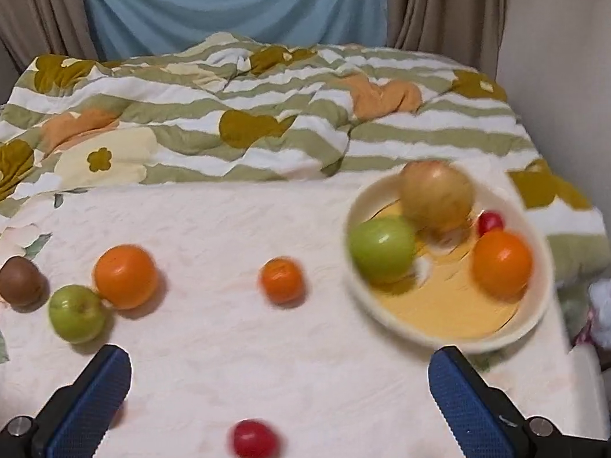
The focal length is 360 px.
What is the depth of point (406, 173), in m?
0.293
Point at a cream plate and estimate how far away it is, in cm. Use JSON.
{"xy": [451, 321], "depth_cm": 25.9}
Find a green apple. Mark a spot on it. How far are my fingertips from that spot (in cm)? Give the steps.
Where the fingertips would meet: at (280, 348), depth: about 12.9 cm
Green apple: at (382, 248), depth: about 25.9 cm
Ahead = object depth - fingertip depth = 25.9 - 12.9 = 13.0 cm
Right of the fingertips: about 7.8 cm
Down from the fingertips: about -3.7 cm
Total distance = sqrt(ahead^2 + right^2 + down^2) = sqrt(13.0^2 + 7.8^2 + (-3.7)^2) = 15.6 cm
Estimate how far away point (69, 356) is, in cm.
27.3
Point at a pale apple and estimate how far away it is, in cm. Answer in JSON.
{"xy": [437, 196], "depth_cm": 27.0}
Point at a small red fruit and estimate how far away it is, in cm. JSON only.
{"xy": [254, 442], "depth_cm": 20.1}
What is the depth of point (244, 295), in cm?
30.2
